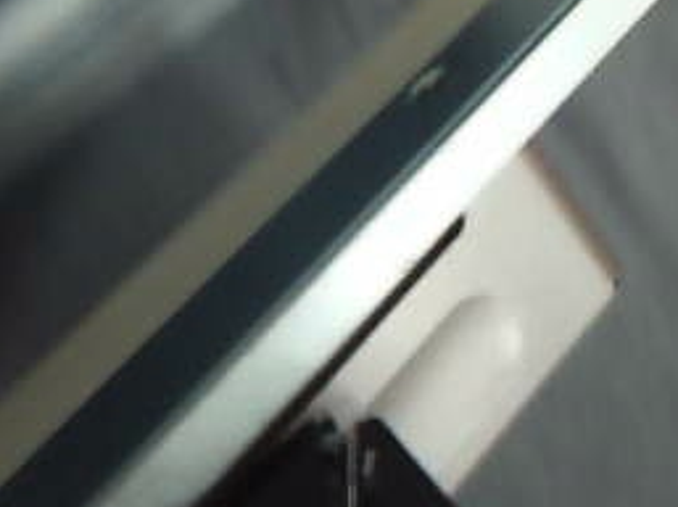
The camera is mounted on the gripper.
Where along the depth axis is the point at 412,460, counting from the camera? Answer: 4.3 in
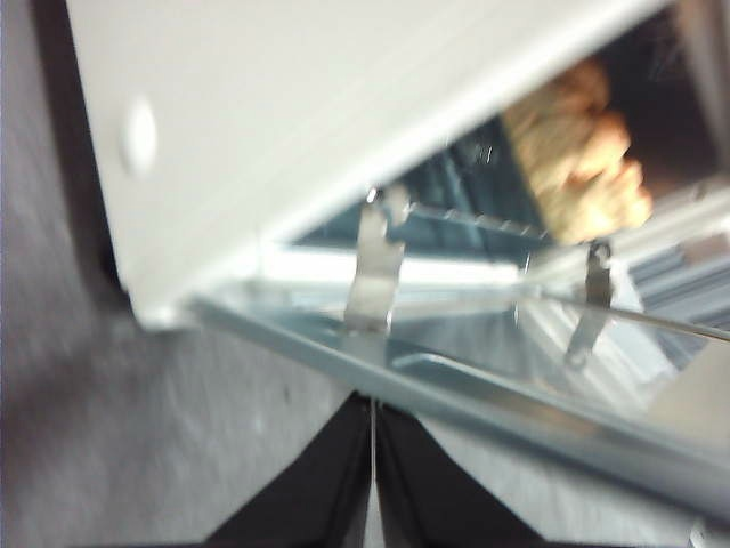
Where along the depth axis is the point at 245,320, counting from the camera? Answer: 5.4 in
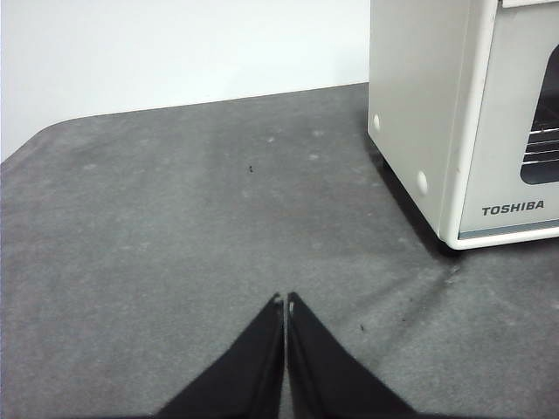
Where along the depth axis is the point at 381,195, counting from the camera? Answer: 15.3 in
